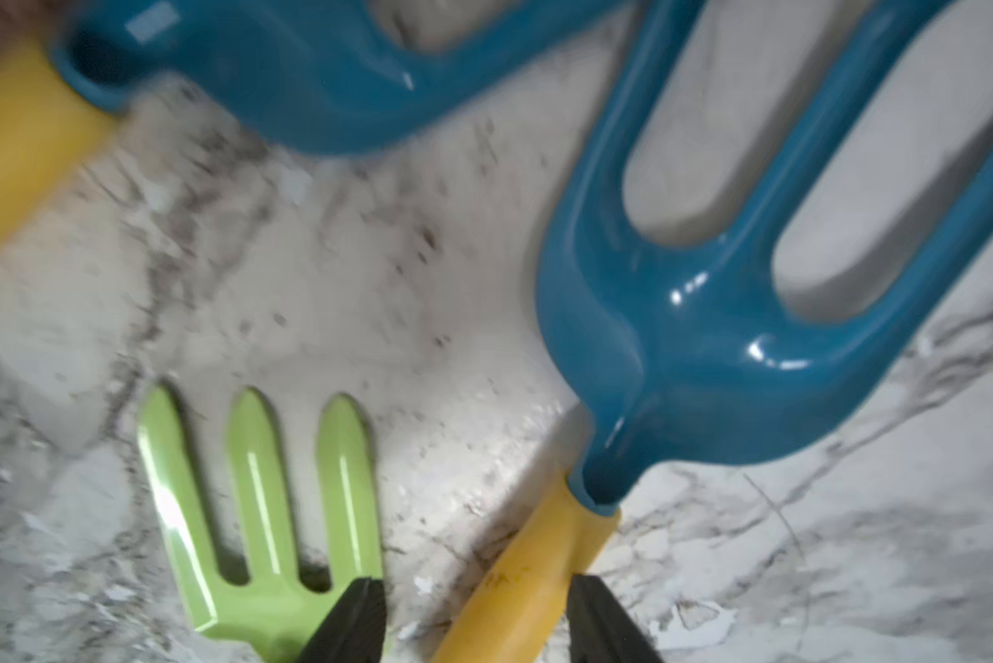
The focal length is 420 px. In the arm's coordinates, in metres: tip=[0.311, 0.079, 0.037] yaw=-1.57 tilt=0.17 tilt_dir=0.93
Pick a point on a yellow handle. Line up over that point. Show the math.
Yellow handle: at (520, 610)
Where the gripper would land: (479, 516)
Error right in the image ≈ 0.013 m
Error up in the image ≈ -0.010 m
Image right, in the arm's axes = (cos(yaw), sin(yaw)) = (cos(-1.57), sin(-1.57)) = (0.001, -1.000)
Image up, in the arm's axes = (-sin(yaw), cos(yaw)) = (1.000, 0.001)
Move = error right × image right + error up × image up = 0.013 × (0.001, -1.000) + (-0.010) × (1.000, 0.001) = (-0.010, -0.013) m
New position = tip + move = (0.311, 0.079) + (-0.010, -0.013) = (0.301, 0.066) m
Distance to move = √((-0.010)² + (-0.013)²) = 0.016 m
Already lined up (within 0.02 m)? 0.016 < 0.02, so yes
